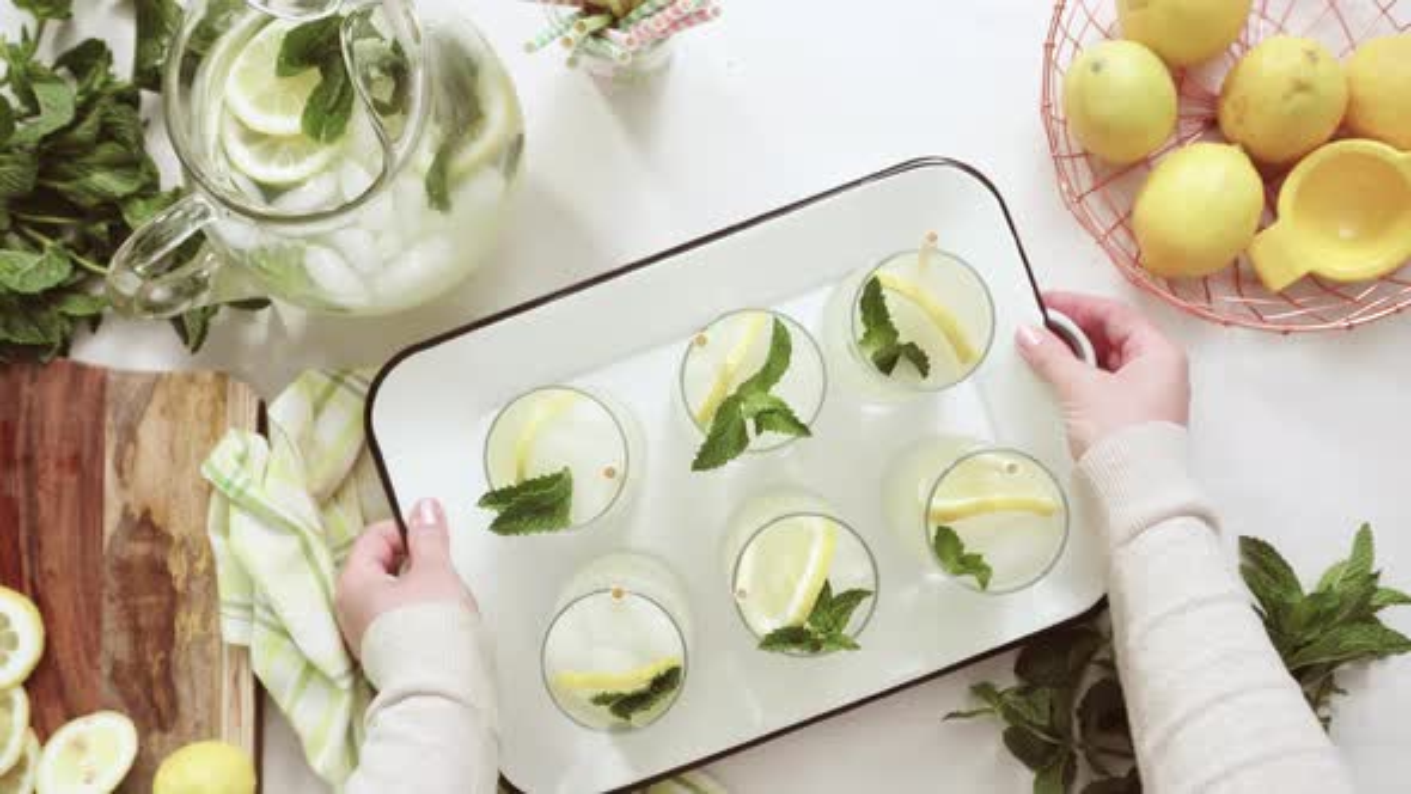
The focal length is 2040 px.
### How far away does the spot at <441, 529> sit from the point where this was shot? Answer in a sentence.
Its depth is about 1108 millimetres.

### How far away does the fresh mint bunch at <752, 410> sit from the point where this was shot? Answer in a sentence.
Its depth is about 1066 millimetres.

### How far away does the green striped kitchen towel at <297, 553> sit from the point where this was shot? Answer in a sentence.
Its depth is about 1125 millimetres.

